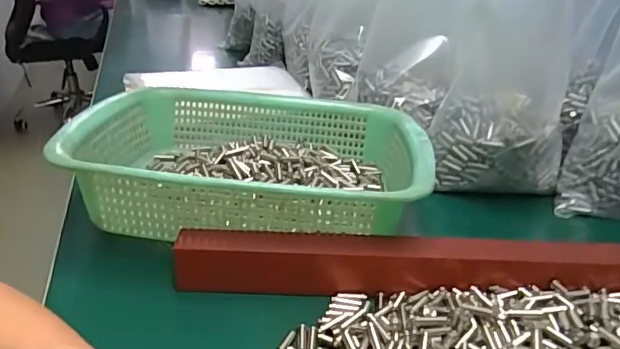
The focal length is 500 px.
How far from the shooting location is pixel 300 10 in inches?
33.63

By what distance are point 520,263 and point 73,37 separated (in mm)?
2445

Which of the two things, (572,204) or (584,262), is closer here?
(584,262)

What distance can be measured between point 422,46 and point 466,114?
109 mm

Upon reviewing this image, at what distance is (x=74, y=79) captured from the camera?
2544 mm

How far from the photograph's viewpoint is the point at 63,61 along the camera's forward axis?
95.50 inches

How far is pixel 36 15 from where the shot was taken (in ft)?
7.456

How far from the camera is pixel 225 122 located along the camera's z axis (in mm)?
708

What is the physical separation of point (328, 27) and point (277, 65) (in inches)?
4.18

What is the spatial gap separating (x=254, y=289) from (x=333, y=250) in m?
0.065

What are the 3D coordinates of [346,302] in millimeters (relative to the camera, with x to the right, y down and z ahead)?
(26, 92, 361)

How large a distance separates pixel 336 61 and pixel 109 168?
1.353ft

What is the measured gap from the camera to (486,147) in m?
0.480

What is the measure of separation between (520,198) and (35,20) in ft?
7.909

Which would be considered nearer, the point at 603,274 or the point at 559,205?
the point at 603,274

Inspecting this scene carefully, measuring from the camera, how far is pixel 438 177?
0.518 metres

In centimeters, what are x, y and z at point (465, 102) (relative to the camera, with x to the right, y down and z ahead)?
(15.7, -7.3, 50.9)

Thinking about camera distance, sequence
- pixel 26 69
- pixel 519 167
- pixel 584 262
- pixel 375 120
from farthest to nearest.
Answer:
pixel 26 69 > pixel 375 120 > pixel 519 167 > pixel 584 262

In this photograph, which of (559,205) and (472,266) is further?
(559,205)

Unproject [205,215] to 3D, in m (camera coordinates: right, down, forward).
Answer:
(-0.078, 0.031, 0.377)

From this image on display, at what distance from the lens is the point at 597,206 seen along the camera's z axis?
0.485 meters

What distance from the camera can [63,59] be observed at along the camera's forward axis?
241.7 cm

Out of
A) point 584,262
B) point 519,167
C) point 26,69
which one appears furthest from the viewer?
point 26,69
